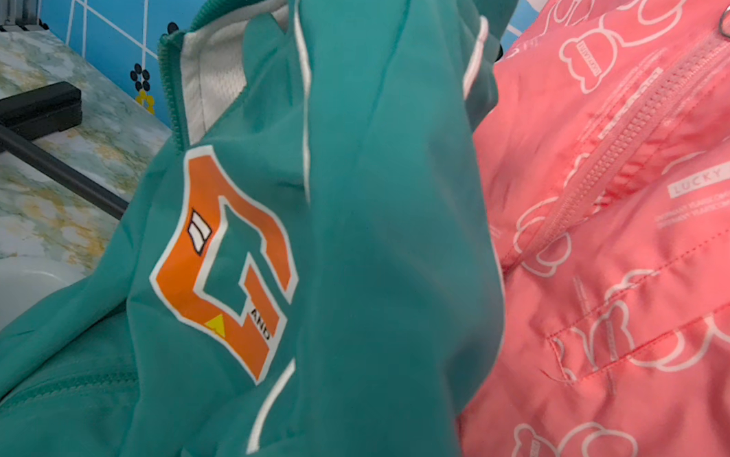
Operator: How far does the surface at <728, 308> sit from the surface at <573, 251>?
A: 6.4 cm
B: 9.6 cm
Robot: A: 6.4 cm
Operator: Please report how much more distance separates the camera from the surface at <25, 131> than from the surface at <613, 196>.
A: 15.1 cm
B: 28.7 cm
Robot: B: 28.7 cm
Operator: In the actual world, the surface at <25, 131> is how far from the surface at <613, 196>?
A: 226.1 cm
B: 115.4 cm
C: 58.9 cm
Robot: C: 58.9 cm
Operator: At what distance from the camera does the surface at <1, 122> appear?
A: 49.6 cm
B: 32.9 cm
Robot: A: 49.6 cm
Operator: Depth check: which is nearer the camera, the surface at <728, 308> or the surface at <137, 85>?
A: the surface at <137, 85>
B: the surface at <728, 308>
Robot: B: the surface at <728, 308>
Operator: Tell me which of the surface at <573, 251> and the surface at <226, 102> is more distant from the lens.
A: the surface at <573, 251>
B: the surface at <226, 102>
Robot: A: the surface at <573, 251>
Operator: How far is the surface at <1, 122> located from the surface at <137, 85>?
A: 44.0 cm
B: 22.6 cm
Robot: B: 22.6 cm
